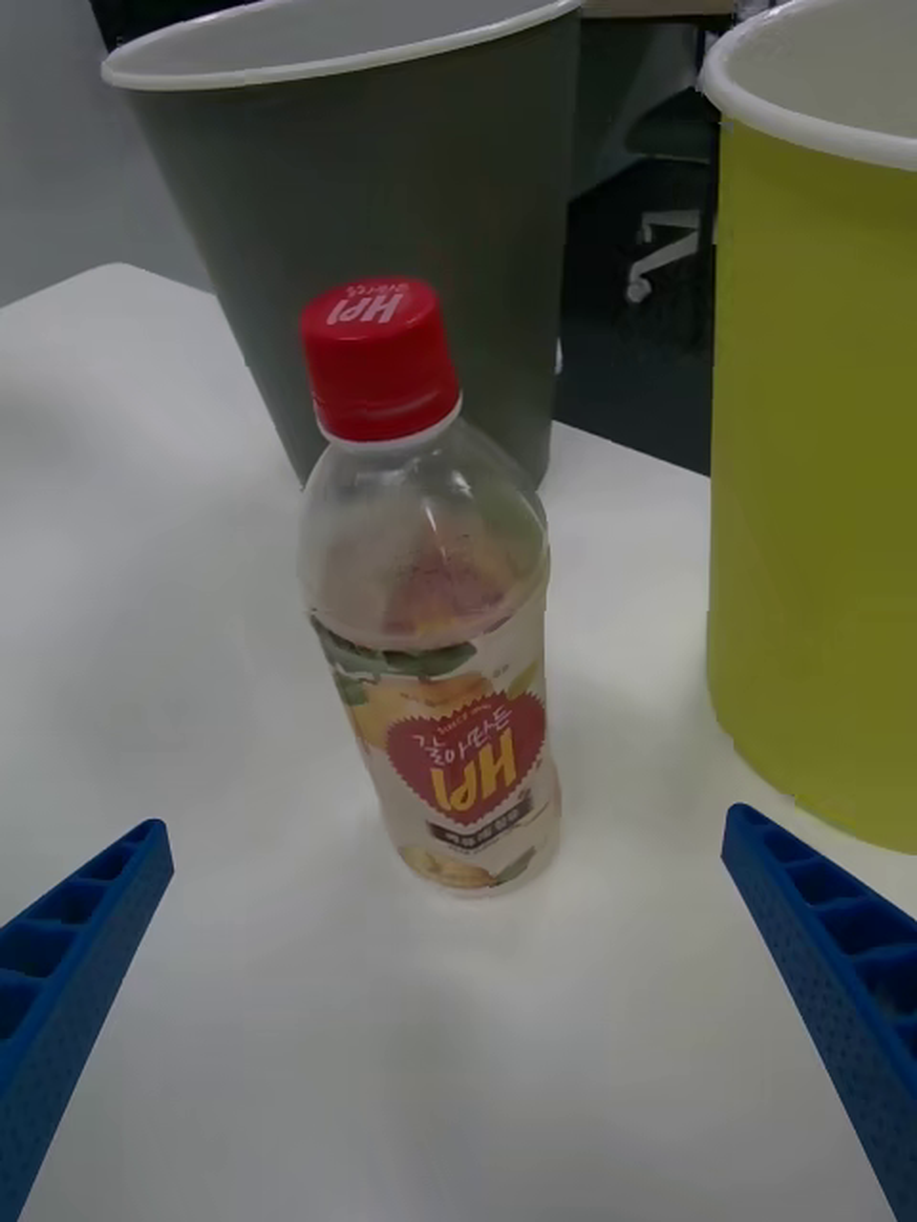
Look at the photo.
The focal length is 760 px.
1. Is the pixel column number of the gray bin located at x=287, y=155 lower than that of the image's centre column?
yes
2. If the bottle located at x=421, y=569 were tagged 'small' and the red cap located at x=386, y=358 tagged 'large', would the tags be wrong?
yes
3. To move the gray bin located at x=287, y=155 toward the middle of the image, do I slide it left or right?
right
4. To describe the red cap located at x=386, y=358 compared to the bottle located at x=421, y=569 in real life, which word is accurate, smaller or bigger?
smaller
